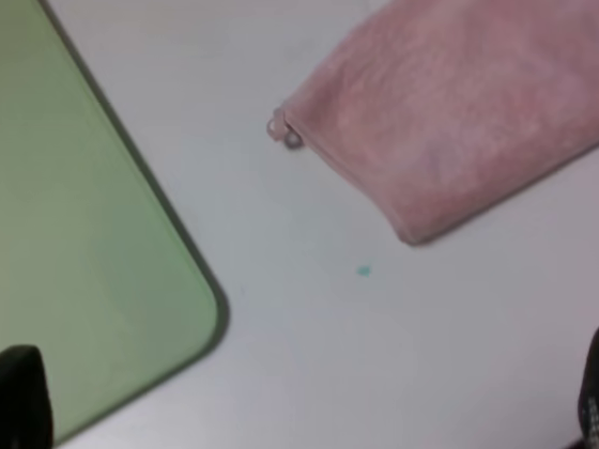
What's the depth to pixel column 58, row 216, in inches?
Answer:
Approximately 18.7 in.
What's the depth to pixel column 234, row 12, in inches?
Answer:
Approximately 20.4 in.
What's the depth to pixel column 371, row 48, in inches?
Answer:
Approximately 19.0 in.
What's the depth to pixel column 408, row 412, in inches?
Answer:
Approximately 16.2 in.
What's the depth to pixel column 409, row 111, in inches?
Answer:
Approximately 18.3 in.
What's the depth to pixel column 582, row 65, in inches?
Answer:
Approximately 18.3 in.
